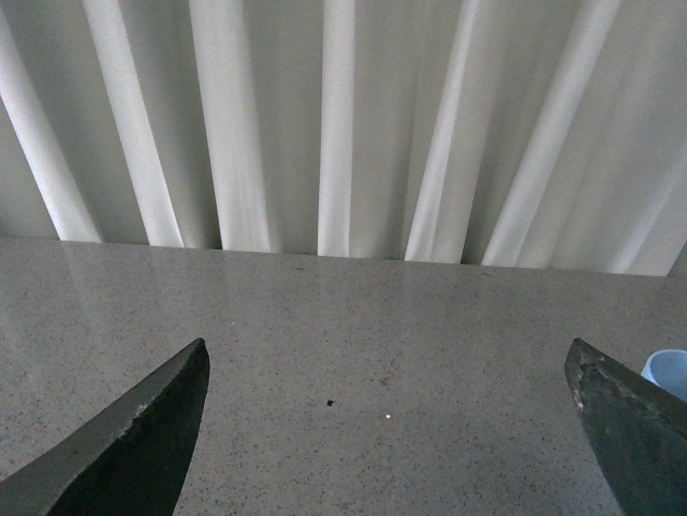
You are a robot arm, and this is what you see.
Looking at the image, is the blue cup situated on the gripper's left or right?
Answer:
right
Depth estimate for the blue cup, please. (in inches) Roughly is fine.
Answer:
approximately 14 inches
